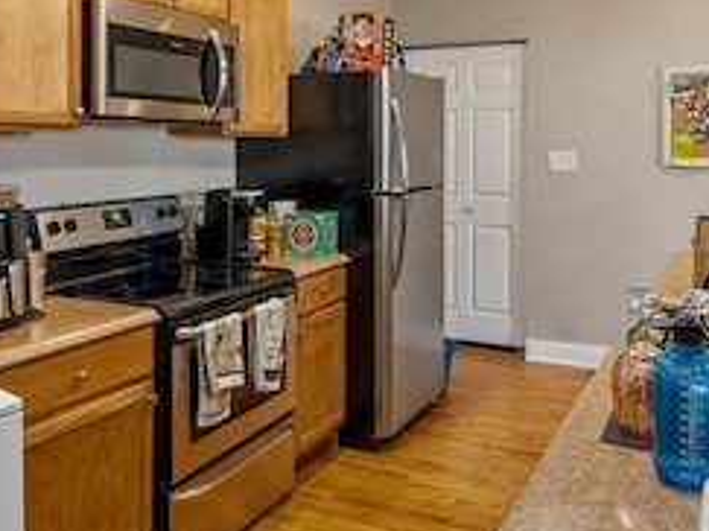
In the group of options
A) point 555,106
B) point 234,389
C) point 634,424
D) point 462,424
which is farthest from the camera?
point 555,106

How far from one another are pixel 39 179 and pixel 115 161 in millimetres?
381

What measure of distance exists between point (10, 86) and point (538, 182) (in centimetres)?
329

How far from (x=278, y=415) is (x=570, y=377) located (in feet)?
7.17

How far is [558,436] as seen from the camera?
138 centimetres

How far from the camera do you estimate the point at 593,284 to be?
4638 millimetres

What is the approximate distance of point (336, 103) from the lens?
341 centimetres

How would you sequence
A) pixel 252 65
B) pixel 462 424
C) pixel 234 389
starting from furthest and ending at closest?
pixel 462 424 → pixel 252 65 → pixel 234 389

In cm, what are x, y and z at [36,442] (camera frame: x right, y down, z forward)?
(-77, 41, 201)

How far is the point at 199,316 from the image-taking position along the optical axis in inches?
97.3

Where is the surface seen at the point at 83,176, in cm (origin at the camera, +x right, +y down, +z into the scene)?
(-101, -35, 291)

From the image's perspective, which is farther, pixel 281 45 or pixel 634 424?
pixel 281 45

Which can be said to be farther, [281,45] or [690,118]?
[690,118]

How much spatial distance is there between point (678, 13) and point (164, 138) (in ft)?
9.61

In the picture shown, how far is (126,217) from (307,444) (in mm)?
1156

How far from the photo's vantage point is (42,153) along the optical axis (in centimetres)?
272

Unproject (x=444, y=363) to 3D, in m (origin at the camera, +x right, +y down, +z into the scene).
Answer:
(0.49, 0.48, 4.18)

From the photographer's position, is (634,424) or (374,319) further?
(374,319)

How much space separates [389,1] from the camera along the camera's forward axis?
4906mm

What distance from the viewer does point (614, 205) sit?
14.7ft

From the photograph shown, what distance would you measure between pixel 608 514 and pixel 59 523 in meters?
1.54

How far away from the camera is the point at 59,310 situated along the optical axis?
2320mm

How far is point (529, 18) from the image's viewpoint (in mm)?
4536
